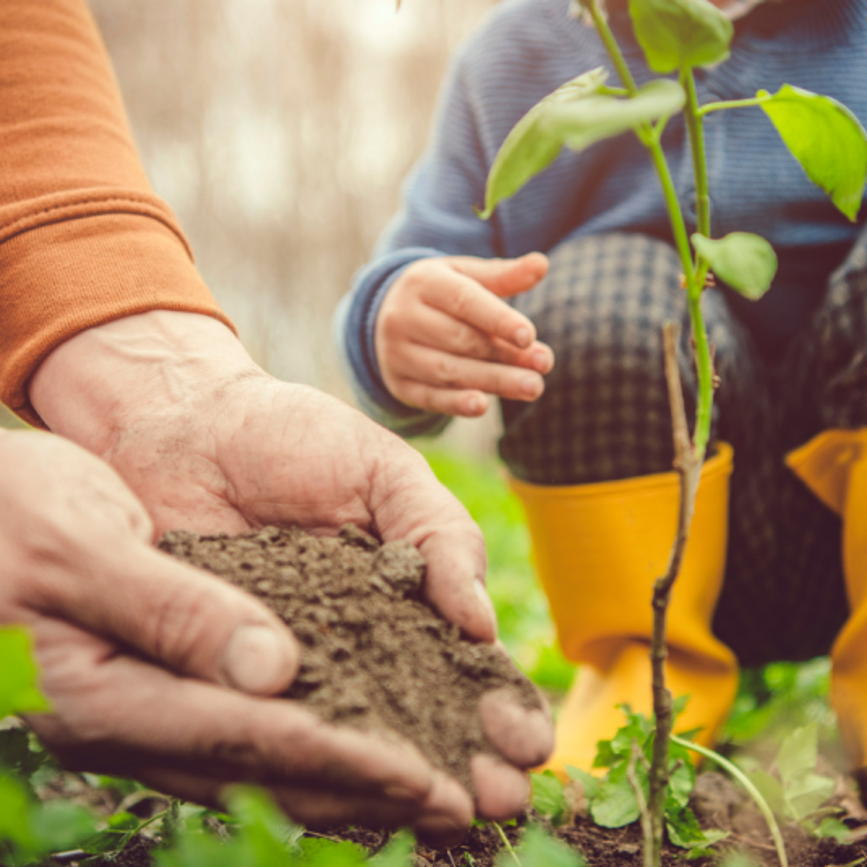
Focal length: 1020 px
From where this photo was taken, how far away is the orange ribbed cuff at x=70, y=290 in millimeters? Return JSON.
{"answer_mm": 382}
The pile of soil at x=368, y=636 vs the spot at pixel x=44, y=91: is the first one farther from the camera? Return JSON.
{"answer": false}
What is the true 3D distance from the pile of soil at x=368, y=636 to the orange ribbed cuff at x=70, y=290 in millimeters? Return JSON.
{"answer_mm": 184}
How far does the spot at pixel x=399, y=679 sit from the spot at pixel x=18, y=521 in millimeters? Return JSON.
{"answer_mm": 114}
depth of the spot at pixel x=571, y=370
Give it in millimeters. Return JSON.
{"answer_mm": 505}
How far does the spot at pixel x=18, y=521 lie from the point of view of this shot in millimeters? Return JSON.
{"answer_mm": 274}
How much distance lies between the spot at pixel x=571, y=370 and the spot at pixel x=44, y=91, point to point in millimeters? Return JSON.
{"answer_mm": 262}
